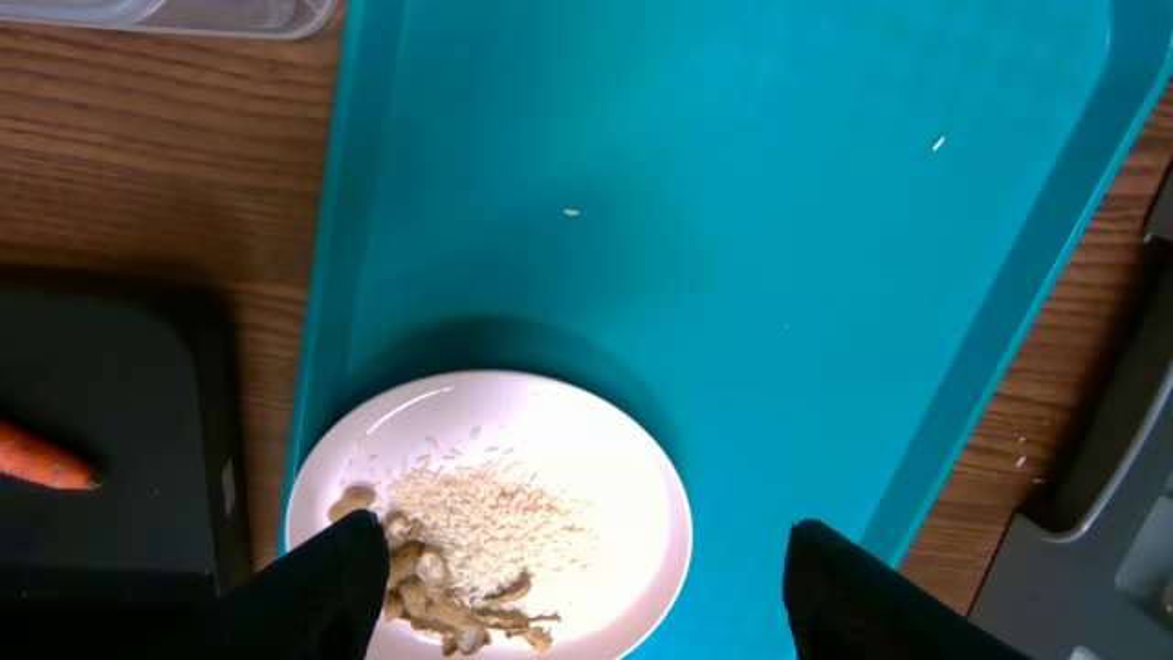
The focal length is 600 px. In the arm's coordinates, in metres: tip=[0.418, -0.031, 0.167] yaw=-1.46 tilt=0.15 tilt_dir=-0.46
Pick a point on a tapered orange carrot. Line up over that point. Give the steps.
Tapered orange carrot: pixel (33, 461)
Where the gripper would land: (554, 283)
Error right in the image ≈ -0.222 m
Error up in the image ≈ -0.074 m
Image right, in the arm's axes = (cos(yaw), sin(yaw)) = (cos(-1.46), sin(-1.46)) = (0.111, -0.994)
Image up, in the arm's axes = (-sin(yaw), cos(yaw)) = (0.994, 0.111)
Move = error right × image right + error up × image up = -0.222 × (0.111, -0.994) + (-0.074) × (0.994, 0.111) = (-0.098, 0.212) m
Goal = tip + move = (0.418, -0.031) + (-0.098, 0.212) = (0.320, 0.181) m
Length of the move = √((-0.098)² + 0.212²) = 0.234 m
Lined up already (within 0.02 m)? 0.234 ≥ 0.02, so no
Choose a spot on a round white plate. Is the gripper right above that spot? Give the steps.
Round white plate: pixel (482, 413)
Where the gripper would land: (554, 283)
Error right in the image ≈ -0.033 m
Error up in the image ≈ -0.058 m
Image right, in the arm's axes = (cos(yaw), sin(yaw)) = (cos(-1.46), sin(-1.46)) = (0.111, -0.994)
Image up, in the arm's axes = (-sin(yaw), cos(yaw)) = (0.994, 0.111)
Move = error right × image right + error up × image up = -0.033 × (0.111, -0.994) + (-0.058) × (0.994, 0.111) = (-0.061, 0.026) m
Goal = tip + move = (0.418, -0.031) + (-0.061, 0.026) = (0.357, -0.005) m
Length of the move = √((-0.061)² + 0.026²) = 0.066 m
Lined up (within 0.02 m)? 0.066 ≥ 0.02, so no
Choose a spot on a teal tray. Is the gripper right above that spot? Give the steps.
Teal tray: pixel (829, 164)
Where the gripper would land: (554, 283)
Error right in the image ≈ 0.112 m
Error up in the image ≈ 0.050 m
Image right, in the arm's axes = (cos(yaw), sin(yaw)) = (cos(-1.46), sin(-1.46)) = (0.111, -0.994)
Image up, in the arm's axes = (-sin(yaw), cos(yaw)) = (0.994, 0.111)
Move = error right × image right + error up × image up = 0.112 × (0.111, -0.994) + 0.050 × (0.994, 0.111) = (0.062, -0.106) m
Goal = tip + move = (0.418, -0.031) + (0.062, -0.106) = (0.480, -0.137) m
Length of the move = √(0.062² + (-0.106)²) = 0.123 m
Lined up (within 0.02 m)? 0.123 ≥ 0.02, so no
